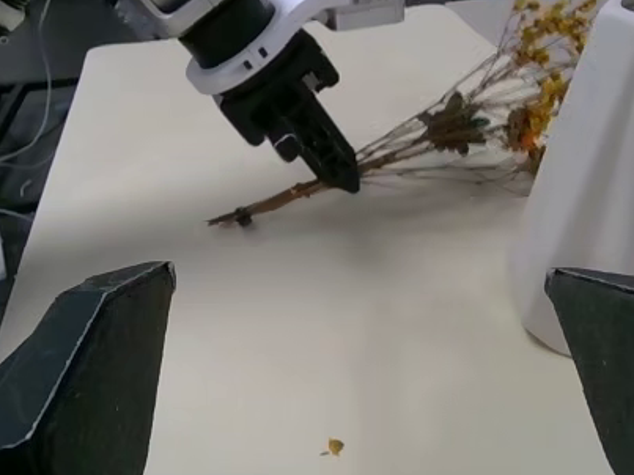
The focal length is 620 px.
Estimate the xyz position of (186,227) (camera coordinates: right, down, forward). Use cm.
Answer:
(-8.2, -0.7, 38.9)

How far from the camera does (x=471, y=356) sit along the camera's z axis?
11.60 inches

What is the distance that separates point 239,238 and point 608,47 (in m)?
0.23

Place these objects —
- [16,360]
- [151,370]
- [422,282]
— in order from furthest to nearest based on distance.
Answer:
[422,282] → [151,370] → [16,360]

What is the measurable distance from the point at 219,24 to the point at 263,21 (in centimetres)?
2.2

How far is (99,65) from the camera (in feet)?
2.06

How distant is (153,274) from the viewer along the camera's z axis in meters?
0.09

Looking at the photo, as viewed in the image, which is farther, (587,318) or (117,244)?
(117,244)

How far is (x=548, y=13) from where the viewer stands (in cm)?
33.8

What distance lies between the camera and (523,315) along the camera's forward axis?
0.28 m

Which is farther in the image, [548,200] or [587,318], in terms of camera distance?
[548,200]

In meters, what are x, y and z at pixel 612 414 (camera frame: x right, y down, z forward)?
(0.041, 0.025, 0.086)

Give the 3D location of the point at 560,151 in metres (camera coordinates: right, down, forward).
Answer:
(0.097, -0.034, 0.246)

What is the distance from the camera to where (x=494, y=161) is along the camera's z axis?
1.423ft

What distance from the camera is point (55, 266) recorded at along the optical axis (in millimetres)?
368

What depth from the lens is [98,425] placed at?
7.0 cm

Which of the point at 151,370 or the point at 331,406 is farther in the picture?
the point at 331,406

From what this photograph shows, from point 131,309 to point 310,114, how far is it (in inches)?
10.37

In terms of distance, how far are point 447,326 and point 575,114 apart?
0.402 ft

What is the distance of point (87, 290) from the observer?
0.259ft

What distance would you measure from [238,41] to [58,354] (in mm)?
261

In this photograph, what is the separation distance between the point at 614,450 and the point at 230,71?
0.26 metres

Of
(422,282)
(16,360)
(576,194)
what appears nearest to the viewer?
(16,360)
